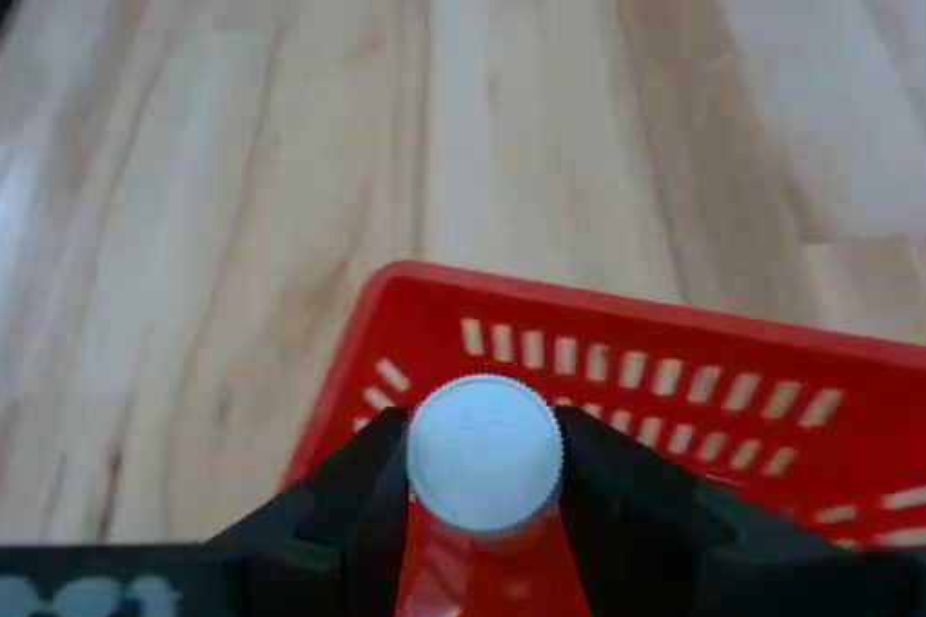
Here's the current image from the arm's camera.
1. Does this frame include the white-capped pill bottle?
Yes.
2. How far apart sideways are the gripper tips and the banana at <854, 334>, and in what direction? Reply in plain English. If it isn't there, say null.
null
